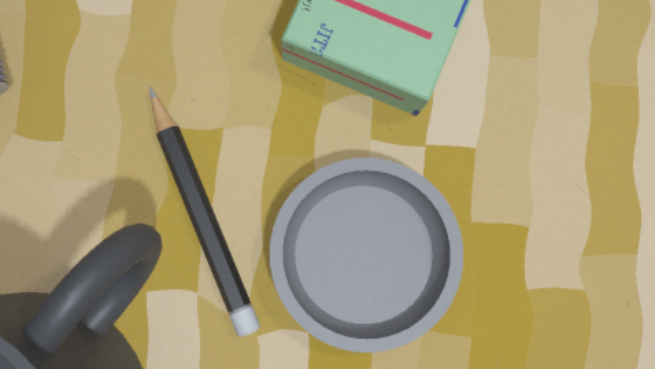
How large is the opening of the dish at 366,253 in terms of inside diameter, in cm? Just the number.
5.3
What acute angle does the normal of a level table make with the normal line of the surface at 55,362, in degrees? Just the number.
90
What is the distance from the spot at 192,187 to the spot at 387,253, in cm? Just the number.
6.8
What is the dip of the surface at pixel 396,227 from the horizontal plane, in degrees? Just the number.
0
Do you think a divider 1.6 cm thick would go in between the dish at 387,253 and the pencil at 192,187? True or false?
false
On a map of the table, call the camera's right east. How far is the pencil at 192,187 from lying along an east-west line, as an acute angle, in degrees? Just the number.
67
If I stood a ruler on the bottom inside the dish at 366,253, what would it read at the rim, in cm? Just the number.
1.1
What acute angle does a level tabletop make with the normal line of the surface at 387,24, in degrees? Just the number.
90
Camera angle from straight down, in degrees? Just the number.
6
